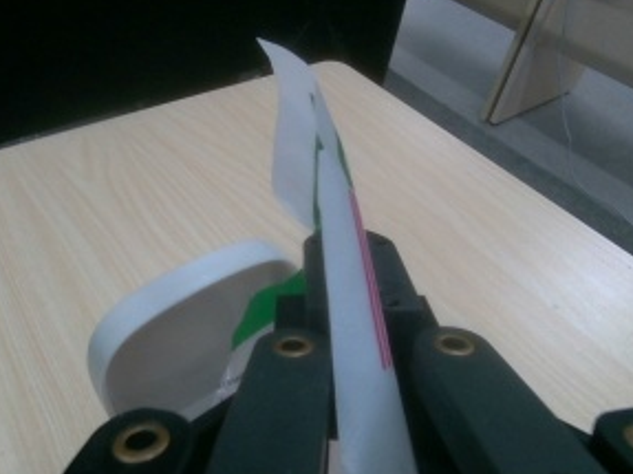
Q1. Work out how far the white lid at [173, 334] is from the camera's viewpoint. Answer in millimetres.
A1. The white lid at [173, 334] sits about 140 mm away.

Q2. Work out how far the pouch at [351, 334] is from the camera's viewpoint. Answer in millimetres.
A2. The pouch at [351, 334] sits about 79 mm away.

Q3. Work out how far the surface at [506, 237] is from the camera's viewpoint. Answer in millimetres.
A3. The surface at [506, 237] sits about 438 mm away.

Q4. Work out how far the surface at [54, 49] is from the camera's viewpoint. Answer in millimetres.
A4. The surface at [54, 49] sits about 656 mm away.

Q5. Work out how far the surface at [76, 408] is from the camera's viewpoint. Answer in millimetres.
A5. The surface at [76, 408] sits about 281 mm away.

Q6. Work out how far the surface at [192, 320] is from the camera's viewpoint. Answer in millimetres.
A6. The surface at [192, 320] sits about 142 mm away.

